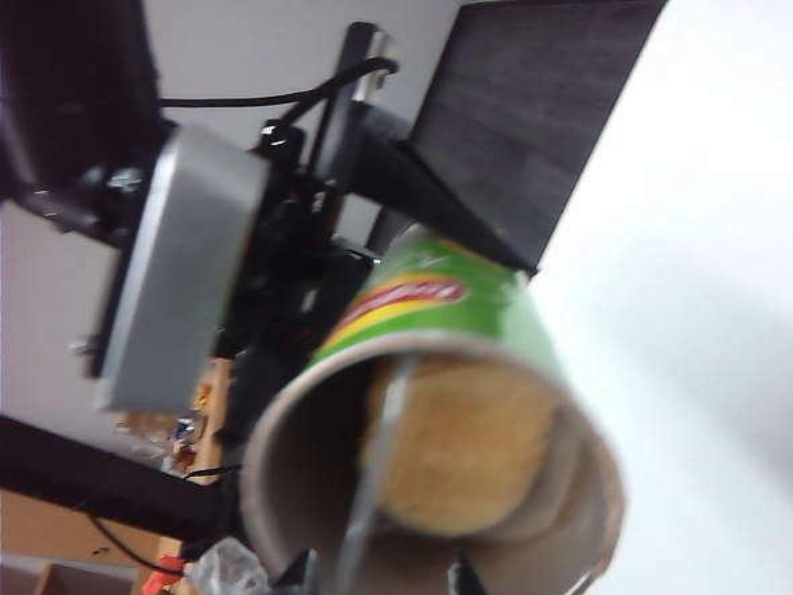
Measured left/right from the fingertips, the chips seen at [457, 445] sits twelve millimetres right.
To be level with the chips seen at [457, 445], the gripper must still advance thirty-four millimetres.
